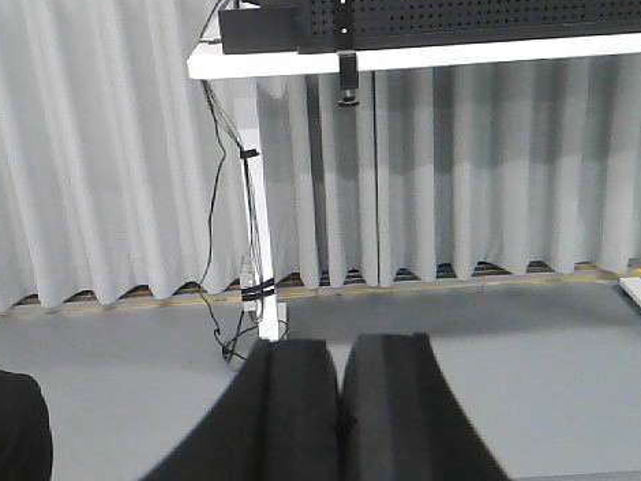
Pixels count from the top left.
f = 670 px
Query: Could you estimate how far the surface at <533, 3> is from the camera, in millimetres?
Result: Estimated at 1062 millimetres.
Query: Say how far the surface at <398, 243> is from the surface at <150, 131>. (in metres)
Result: Best guess: 0.787 metres.
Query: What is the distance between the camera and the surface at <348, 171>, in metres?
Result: Depth: 1.898 metres.
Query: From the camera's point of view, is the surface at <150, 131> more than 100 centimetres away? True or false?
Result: true
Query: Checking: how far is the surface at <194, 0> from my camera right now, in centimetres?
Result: Maybe 173.8 centimetres.
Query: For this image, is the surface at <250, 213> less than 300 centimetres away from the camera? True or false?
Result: true
